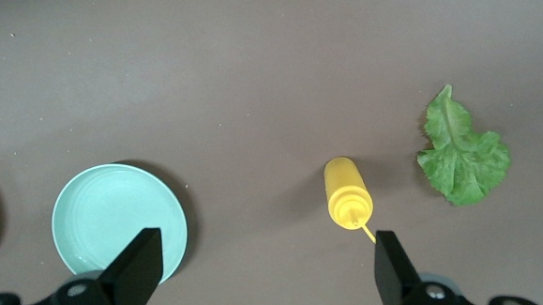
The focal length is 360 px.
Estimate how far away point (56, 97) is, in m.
0.525
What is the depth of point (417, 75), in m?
0.504
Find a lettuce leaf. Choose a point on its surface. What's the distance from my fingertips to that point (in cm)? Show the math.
Where the fingertips would meet: pixel (272, 238), depth ≈ 16.4 cm
Lettuce leaf: pixel (461, 158), depth ≈ 50.8 cm
Ahead = object depth - fingertip depth = 50.8 - 16.4 = 34.4 cm
Right of the fingertips ≈ 24.4 cm
Down from the fingertips ≈ 1.3 cm
Distance = √(ahead² + right² + down²) = √(34.4² + 24.4² + 1.3²) = 42.2 cm
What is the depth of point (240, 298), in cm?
55.4
